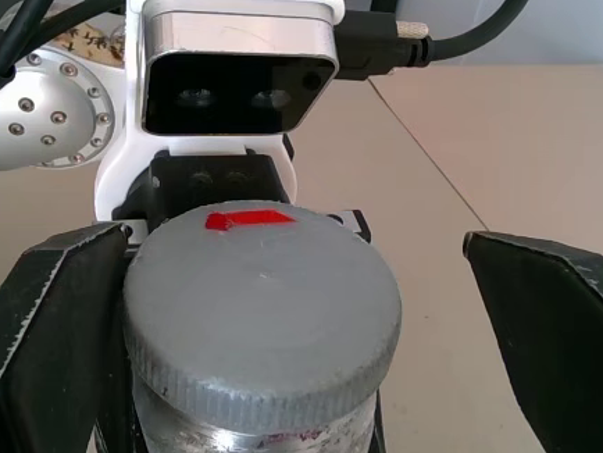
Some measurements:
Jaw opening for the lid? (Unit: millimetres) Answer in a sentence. It's about 43 mm across.
